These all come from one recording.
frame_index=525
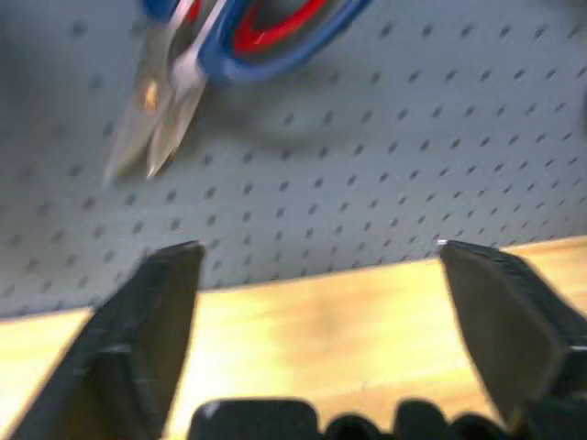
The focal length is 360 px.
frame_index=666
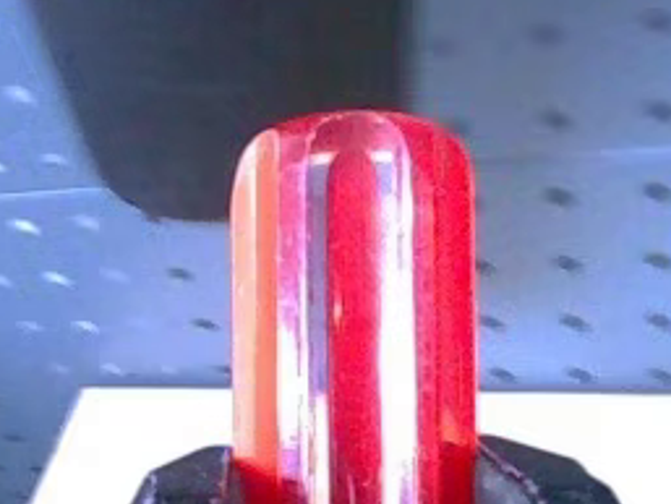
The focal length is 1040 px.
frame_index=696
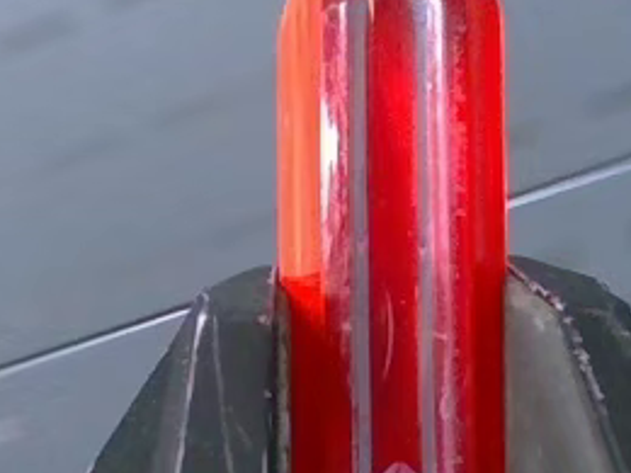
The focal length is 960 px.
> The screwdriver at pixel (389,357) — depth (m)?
0.094
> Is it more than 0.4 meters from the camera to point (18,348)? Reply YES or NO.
NO
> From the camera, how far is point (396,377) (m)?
0.094
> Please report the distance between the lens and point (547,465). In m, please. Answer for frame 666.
0.095
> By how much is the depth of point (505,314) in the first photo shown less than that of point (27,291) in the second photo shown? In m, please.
0.280
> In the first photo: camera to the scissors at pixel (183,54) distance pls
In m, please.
0.161
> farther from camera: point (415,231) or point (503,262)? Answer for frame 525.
point (415,231)
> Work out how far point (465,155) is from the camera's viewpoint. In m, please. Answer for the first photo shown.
0.250
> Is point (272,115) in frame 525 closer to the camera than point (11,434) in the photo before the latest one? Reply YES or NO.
YES
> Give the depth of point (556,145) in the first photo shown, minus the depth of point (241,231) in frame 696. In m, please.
0.085
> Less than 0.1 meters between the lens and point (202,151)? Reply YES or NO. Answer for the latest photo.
NO
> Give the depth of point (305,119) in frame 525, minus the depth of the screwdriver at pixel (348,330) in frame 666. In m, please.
0.107
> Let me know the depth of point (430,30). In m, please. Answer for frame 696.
0.098
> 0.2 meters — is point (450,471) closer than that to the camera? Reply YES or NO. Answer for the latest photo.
YES
